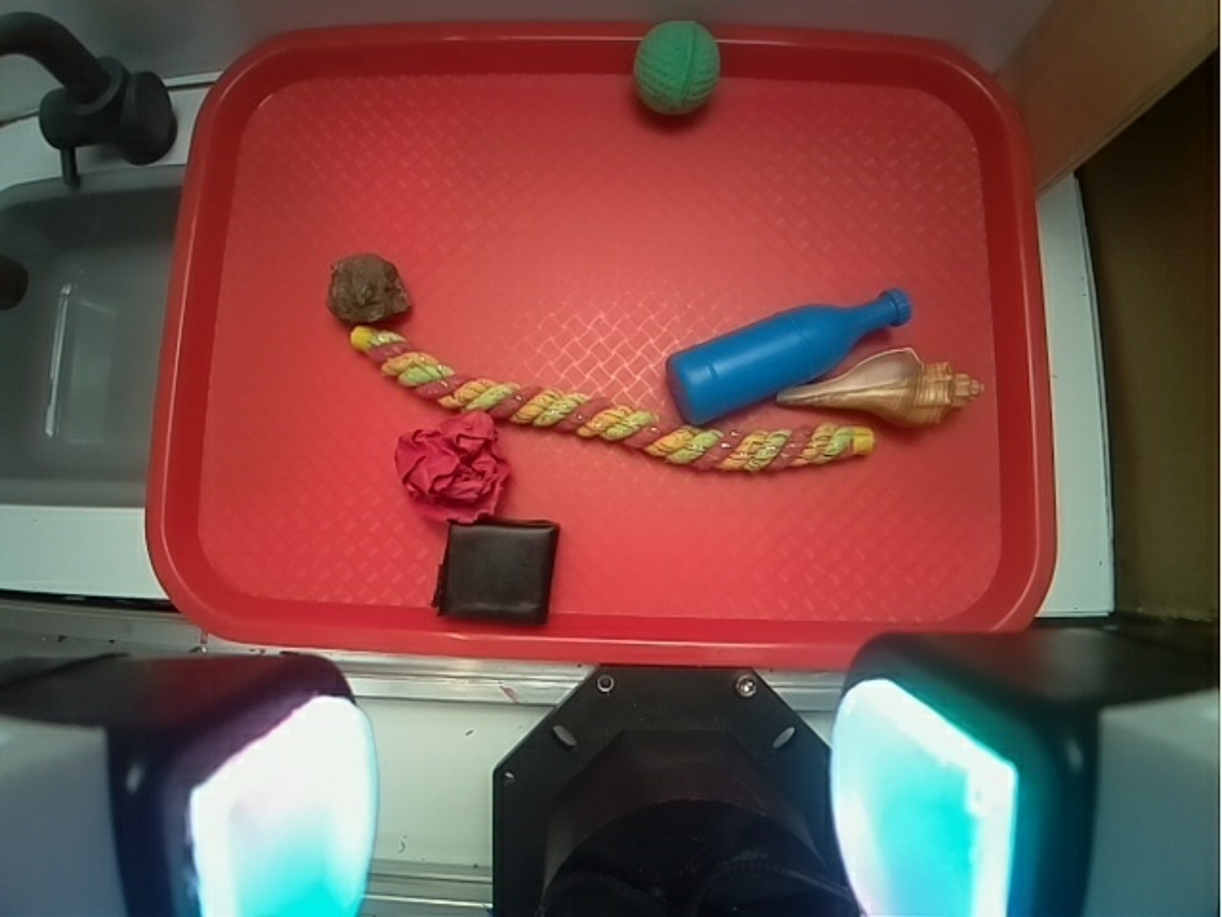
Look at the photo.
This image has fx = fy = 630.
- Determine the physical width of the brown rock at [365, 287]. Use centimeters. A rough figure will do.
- Roughly 4 cm
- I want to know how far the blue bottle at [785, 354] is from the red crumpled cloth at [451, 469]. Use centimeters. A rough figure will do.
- Roughly 16 cm
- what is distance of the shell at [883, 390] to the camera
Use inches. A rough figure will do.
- Roughly 11 in
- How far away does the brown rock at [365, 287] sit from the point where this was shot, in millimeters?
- Roughly 294 mm
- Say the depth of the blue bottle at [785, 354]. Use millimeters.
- Roughly 275 mm
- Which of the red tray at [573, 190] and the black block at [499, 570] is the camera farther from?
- The red tray
